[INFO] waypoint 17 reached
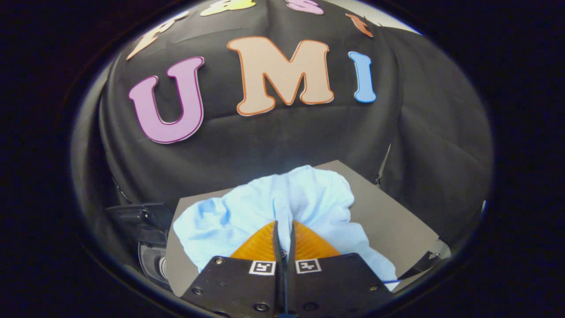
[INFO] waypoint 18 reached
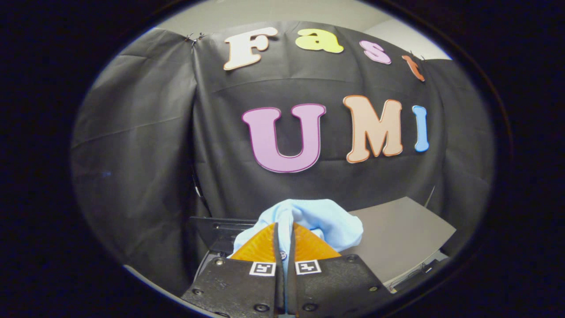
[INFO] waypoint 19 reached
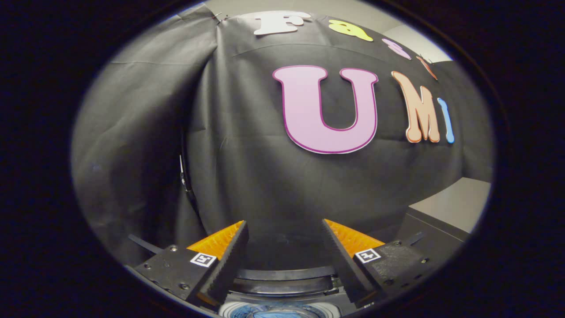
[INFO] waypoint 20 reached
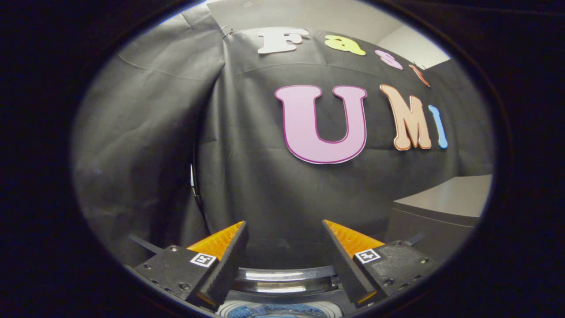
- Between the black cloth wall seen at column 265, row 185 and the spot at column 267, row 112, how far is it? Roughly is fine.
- approx. 0.26m
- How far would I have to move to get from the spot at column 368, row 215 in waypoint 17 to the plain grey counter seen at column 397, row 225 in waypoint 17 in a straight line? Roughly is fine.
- approx. 0.06m
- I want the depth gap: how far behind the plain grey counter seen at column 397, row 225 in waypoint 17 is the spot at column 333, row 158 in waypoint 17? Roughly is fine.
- approx. 0.46m
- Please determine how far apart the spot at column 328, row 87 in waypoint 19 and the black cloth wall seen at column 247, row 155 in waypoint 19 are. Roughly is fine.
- approx. 0.30m
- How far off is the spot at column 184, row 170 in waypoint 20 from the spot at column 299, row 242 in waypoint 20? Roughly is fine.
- approx. 0.44m
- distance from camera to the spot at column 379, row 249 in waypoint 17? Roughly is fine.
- approx. 0.12m
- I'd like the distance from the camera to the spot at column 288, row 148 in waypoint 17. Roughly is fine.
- approx. 0.52m
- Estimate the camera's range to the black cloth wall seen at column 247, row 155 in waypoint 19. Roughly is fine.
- approx. 0.36m
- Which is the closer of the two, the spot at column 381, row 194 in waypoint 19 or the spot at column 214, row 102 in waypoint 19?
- the spot at column 214, row 102 in waypoint 19
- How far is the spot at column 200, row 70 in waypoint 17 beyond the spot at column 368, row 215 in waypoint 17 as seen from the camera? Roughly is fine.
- approx. 0.09m
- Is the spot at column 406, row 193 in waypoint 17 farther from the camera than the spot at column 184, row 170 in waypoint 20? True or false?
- true
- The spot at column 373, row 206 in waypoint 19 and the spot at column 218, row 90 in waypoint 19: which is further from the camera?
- the spot at column 373, row 206 in waypoint 19
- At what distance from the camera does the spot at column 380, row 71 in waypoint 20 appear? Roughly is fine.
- approx. 0.41m
